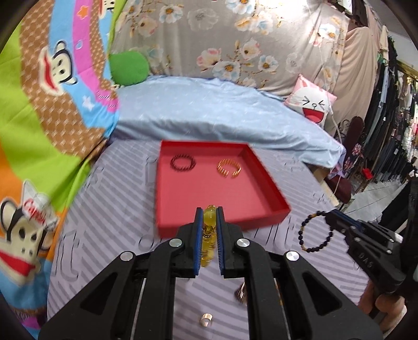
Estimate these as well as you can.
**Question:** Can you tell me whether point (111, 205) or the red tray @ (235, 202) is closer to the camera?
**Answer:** point (111, 205)

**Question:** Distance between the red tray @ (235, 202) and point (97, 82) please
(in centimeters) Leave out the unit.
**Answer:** 69.2

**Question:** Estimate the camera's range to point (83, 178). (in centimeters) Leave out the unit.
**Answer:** 31.3

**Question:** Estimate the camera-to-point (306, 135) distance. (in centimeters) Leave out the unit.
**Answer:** 68.8

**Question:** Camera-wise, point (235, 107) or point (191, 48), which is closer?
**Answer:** point (235, 107)

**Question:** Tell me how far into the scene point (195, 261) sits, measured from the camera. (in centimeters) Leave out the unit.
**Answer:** 6.5

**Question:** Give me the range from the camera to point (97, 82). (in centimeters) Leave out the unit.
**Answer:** 47.5

